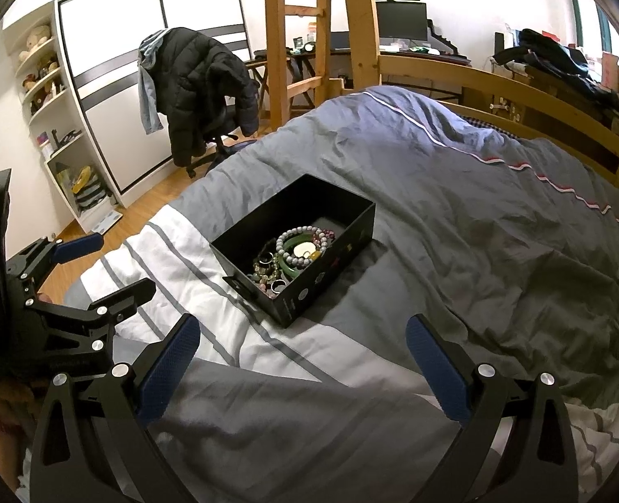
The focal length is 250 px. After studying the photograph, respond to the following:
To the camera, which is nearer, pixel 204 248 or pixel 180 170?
pixel 204 248

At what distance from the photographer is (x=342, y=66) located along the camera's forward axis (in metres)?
1.63

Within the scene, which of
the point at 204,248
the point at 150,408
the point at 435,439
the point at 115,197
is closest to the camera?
the point at 150,408

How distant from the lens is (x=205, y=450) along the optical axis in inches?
5.03

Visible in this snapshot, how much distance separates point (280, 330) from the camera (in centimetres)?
26.5

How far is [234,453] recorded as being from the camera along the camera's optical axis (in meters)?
0.13

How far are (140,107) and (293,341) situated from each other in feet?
5.06

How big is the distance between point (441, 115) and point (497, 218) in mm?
345

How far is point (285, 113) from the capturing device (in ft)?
2.22

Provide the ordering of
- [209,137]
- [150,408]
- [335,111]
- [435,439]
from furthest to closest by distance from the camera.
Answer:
[209,137], [335,111], [435,439], [150,408]

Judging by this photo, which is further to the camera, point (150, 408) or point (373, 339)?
point (373, 339)

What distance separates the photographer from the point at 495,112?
44.93 inches

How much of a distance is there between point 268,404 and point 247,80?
57.33 inches

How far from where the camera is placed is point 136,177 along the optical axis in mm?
1637

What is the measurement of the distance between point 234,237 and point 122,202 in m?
1.88

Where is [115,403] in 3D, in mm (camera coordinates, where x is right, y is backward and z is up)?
(-55, -46, -44)

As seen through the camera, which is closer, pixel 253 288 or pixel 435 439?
pixel 435 439

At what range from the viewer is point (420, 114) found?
0.50m

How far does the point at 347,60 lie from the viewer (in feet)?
5.12

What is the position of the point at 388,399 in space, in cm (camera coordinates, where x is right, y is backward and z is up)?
(6.0, -16.2, -11.2)

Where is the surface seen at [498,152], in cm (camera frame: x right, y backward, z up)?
(43.9, -43.5, 22.6)

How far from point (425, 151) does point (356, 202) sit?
278mm

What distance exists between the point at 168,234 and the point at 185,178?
167.4cm
